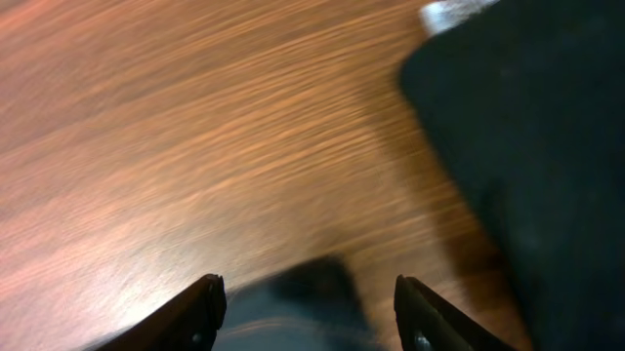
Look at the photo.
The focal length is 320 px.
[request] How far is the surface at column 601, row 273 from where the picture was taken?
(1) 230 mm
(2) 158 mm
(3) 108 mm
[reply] (3) 108 mm
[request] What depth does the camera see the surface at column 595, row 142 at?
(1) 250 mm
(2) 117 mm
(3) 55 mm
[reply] (2) 117 mm
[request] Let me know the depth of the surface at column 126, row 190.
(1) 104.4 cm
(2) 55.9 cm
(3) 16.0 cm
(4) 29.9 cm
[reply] (3) 16.0 cm
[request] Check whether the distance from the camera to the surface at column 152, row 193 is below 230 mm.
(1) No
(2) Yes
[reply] (2) Yes
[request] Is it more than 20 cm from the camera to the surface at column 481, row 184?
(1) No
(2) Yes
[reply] (1) No
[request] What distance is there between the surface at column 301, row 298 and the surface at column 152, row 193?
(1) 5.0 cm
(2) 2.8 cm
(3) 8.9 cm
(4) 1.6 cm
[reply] (3) 8.9 cm
